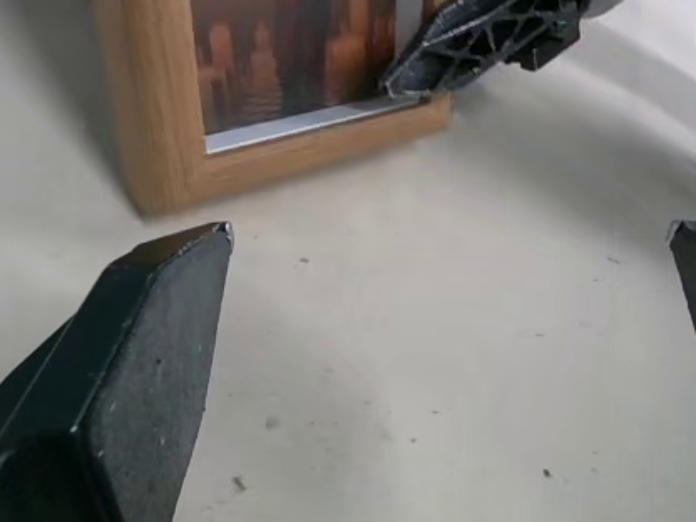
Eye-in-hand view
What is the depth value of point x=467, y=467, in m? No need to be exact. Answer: 0.18 m
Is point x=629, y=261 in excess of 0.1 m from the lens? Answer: Yes
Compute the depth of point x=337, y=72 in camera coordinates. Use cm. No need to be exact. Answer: 22 cm
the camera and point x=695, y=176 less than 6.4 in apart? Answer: No
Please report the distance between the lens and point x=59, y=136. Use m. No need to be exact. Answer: 0.21 m
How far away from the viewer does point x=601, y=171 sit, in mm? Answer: 289 mm
